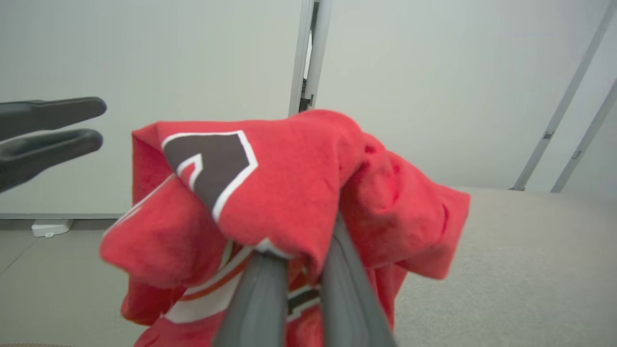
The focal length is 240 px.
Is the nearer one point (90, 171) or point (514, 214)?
point (514, 214)

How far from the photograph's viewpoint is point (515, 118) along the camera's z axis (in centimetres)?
89.9

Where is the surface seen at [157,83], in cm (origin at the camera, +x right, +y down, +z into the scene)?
(-38.2, -23.0, 59.4)

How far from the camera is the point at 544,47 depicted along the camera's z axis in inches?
30.59

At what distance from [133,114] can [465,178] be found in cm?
121.4

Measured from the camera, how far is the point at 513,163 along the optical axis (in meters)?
1.019

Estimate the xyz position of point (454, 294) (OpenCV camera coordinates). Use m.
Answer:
(0.179, 0.147, 0.278)

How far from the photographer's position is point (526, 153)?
1.007 meters

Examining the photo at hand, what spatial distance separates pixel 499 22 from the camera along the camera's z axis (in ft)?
2.311

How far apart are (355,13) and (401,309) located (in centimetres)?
68.1

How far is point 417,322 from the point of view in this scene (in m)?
0.243

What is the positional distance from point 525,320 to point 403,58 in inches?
26.87

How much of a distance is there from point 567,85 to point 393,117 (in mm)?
774

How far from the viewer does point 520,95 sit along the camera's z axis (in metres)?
0.851

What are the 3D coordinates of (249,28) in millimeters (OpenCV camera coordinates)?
(-144, -364, 585)

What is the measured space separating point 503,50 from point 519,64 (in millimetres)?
100

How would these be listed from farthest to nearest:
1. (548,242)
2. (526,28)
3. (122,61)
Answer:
(526,28), (122,61), (548,242)

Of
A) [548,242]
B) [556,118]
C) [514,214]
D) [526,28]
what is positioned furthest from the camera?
[556,118]

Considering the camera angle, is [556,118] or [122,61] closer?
[122,61]

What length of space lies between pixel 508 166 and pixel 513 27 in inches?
23.10

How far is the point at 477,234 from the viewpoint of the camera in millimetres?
392

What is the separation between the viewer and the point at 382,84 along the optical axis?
2.375ft

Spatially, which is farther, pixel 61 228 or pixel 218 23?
pixel 61 228
